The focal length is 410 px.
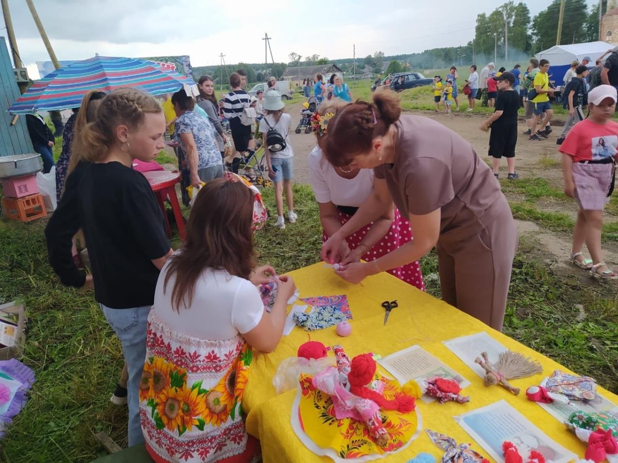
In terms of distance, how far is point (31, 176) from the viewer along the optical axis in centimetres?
591

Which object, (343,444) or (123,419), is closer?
(343,444)

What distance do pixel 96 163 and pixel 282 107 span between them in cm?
408

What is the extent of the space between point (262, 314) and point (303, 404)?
32 cm

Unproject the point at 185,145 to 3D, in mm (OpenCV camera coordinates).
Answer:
(-1325, -921, 4371)

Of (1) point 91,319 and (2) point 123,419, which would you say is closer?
(2) point 123,419

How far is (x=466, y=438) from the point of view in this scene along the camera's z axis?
1098 millimetres

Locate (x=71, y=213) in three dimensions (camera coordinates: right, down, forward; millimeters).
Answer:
(-1059, -79, 1813)

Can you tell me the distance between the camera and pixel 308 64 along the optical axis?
6638 centimetres

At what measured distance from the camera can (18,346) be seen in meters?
2.99

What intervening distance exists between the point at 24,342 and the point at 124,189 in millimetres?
2327

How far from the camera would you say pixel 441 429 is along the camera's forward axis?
1.13 m

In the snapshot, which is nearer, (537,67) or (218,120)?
(218,120)

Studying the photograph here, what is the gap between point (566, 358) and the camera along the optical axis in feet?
8.59

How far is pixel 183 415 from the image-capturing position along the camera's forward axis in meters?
1.34

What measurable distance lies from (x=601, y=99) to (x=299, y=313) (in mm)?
2986

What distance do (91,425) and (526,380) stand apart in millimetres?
2292

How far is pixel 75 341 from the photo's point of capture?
3135mm

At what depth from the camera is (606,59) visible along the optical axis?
668 centimetres

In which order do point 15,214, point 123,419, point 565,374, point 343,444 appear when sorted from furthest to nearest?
point 15,214 → point 123,419 → point 565,374 → point 343,444

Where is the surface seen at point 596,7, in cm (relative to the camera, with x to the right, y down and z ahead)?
(2645, -2057, 3741)

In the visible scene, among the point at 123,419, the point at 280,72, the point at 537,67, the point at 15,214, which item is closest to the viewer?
the point at 123,419

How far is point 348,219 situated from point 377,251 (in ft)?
0.85
